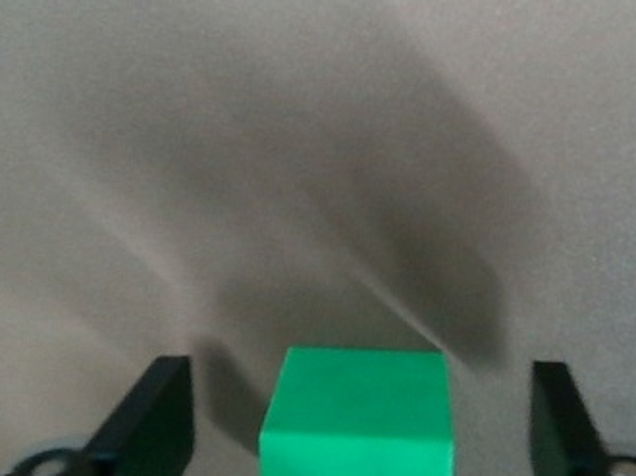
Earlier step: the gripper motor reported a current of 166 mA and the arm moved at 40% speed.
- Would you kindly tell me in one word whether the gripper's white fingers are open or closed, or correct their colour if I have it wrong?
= Black
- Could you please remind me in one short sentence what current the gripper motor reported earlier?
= The gripper motor reported a current of 166 mA.
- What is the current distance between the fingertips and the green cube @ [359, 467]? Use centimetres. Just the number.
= 4.3
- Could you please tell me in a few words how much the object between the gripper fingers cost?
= The photo can't show that.
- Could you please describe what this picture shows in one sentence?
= A bright green block sits between two dark gripper fingers at the bottom of the view, above a plain greyish-brown surface with soft shadows.
